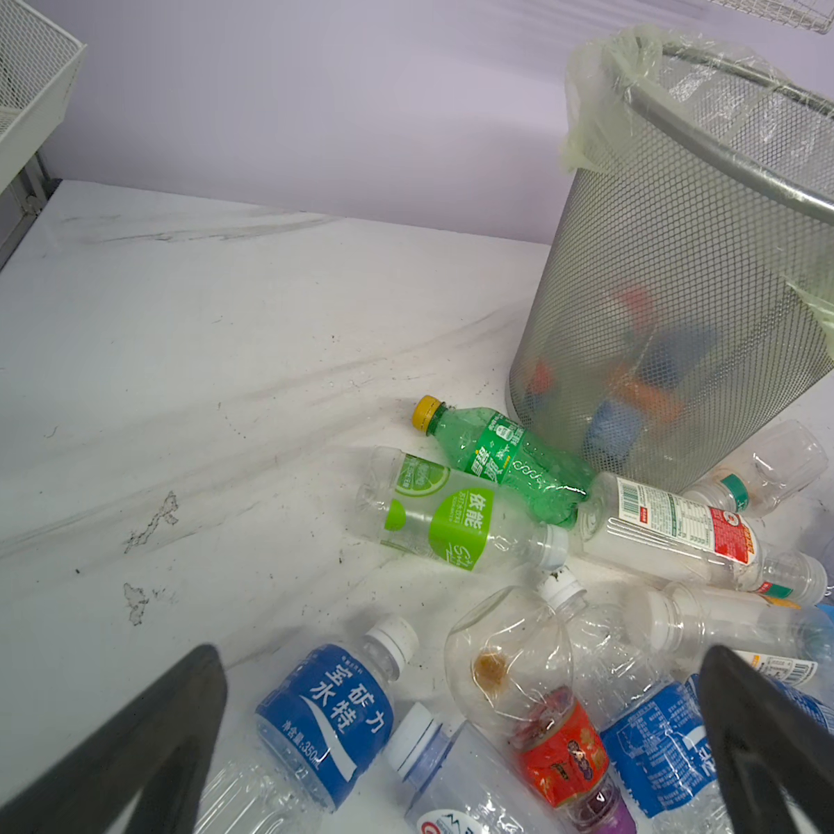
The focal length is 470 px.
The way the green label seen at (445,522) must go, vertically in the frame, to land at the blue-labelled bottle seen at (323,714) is down.
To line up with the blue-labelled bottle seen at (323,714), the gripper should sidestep left.
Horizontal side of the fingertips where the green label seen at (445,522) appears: left
